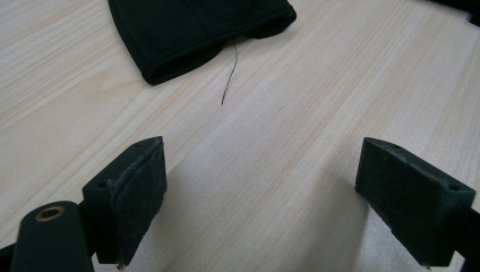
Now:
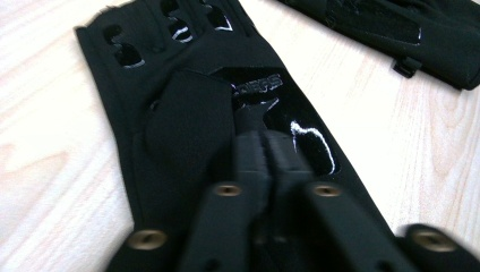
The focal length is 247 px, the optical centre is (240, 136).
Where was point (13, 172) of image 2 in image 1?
[109, 91]
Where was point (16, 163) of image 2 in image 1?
[112, 85]
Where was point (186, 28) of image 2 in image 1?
out of view
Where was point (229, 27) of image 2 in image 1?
out of view
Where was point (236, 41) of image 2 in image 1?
out of view
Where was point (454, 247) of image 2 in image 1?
on the gripper
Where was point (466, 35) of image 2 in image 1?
out of view
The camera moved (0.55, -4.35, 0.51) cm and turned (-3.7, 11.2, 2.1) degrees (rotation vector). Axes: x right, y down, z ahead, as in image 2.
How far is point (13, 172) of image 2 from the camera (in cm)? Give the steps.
Match in image 1: (109, 91)
Lens distortion: small
With the camera's turn undone = (109, 91) rotated by (3.7, -11.2, -2.1) degrees = (34, 73)
Disparity in y = 73 − 172 = -99 px
Pixels from centre = 73 − 136 = -63 px
Depth = (focal length × move down − pixels from centre × move ahead) ÷ disparity = (247 × (-4.35) − (-63) × 0.51) ÷ (-99) = (-1074.45 − (-32.13)) ÷ (-99) = -1042.32 ÷ (-99) = 10.5 cm
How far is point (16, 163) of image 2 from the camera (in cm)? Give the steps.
Match in image 1: (112, 85)
Lens distortion: small
With the camera's turn undone = (112, 85) rotated by (3.7, -11.2, -2.1) degrees = (37, 66)
Disparity in y = 66 − 163 = -97 px
Pixels from centre = 66 − 136 = -70 px
Depth = (focal length × move down − pixels from centre × move ahead) ÷ disparity = (247 × (-4.35) − (-70) × 0.51) ÷ (-97) = (-1074.45 − (-35.7)) ÷ (-97) = -1038.75 ÷ (-97) = 10.7 cm
